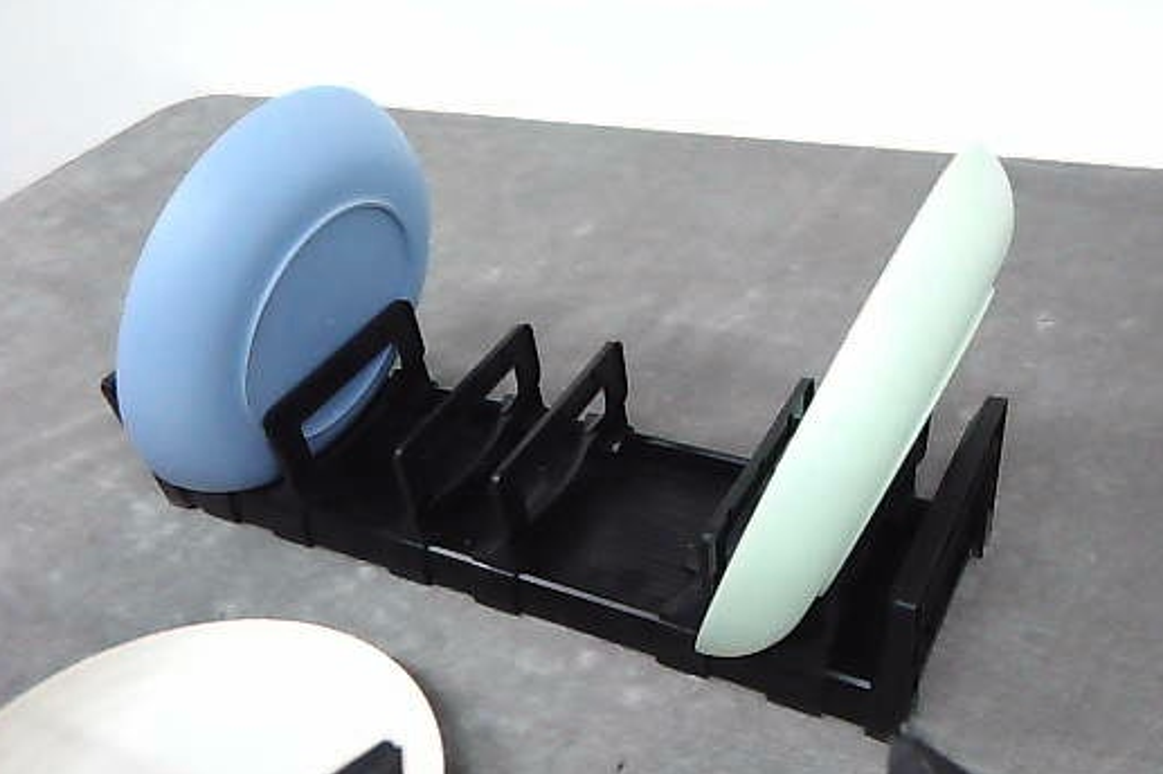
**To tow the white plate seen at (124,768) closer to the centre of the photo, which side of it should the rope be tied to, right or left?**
right

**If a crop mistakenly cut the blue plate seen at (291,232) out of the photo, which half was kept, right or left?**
right

